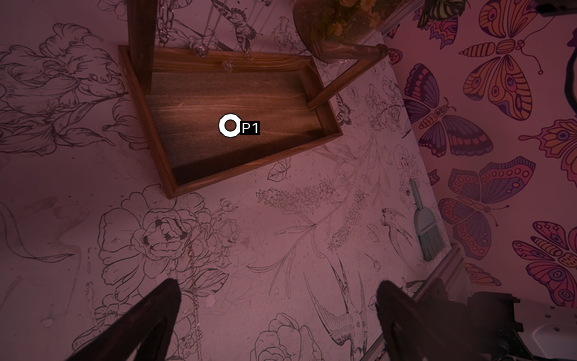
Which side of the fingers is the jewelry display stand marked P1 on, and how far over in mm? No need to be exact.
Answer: To line the gripper up with the jewelry display stand marked P1, it needs to move 69 millimeters to the left.
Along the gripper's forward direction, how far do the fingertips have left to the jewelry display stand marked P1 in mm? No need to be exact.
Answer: Counting only the direction the gripper points, the jewelry display stand marked P1 is ahead of the jaw tips by 226 millimeters.
